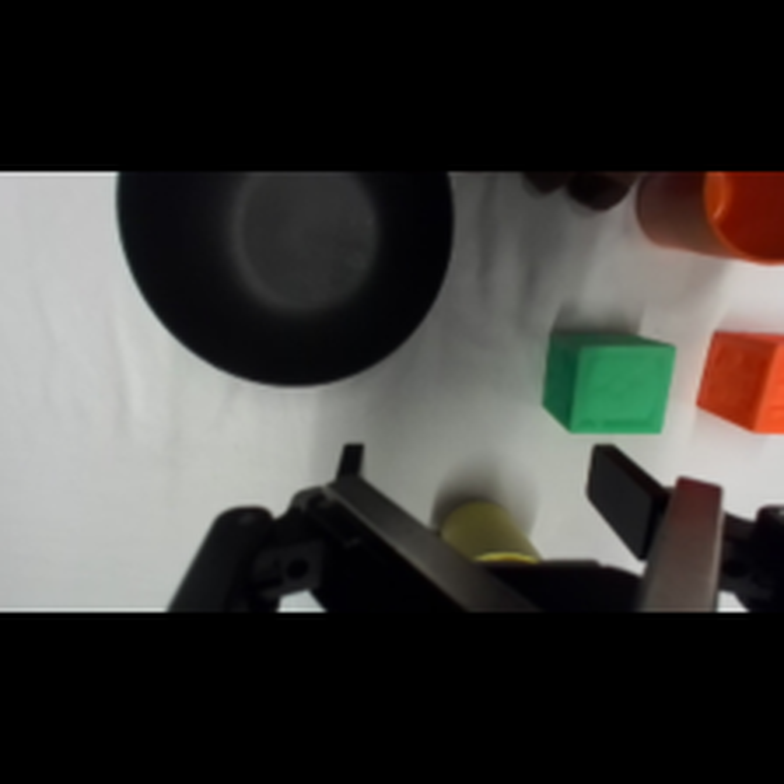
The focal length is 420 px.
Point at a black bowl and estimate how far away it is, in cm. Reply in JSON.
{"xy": [281, 264], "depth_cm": 28.6}
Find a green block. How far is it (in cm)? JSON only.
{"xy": [607, 383], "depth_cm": 25.3}
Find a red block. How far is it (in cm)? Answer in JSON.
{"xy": [743, 383], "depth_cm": 26.6}
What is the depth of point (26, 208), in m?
0.28
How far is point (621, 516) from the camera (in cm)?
12.9
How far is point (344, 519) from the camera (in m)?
0.10
